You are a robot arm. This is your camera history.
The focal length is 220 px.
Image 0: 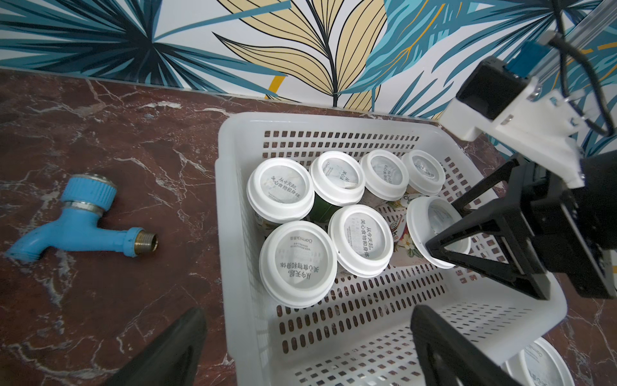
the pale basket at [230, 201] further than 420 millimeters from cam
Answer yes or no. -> No.
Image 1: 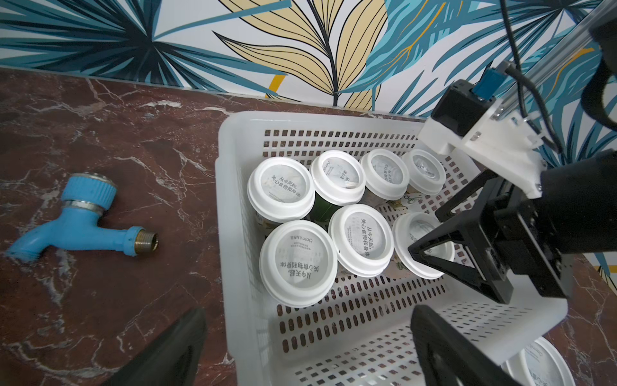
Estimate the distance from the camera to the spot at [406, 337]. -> 227 millimeters.
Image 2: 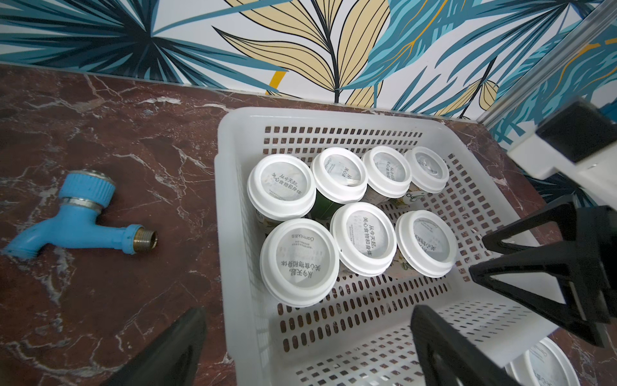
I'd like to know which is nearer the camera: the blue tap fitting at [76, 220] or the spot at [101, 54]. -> The blue tap fitting at [76, 220].
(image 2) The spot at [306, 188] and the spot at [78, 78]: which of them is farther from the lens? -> The spot at [78, 78].
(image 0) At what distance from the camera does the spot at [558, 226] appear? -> 129 millimeters.
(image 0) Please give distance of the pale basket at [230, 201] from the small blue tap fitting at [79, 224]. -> 159 millimeters.
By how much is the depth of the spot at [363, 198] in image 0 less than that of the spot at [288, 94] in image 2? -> 167 millimeters.
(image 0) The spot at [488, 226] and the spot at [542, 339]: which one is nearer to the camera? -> The spot at [488, 226].
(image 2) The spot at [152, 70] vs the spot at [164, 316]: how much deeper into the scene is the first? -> 160 millimeters.
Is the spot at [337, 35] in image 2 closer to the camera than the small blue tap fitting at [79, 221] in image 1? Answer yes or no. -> No.
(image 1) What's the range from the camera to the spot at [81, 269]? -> 208 millimeters.
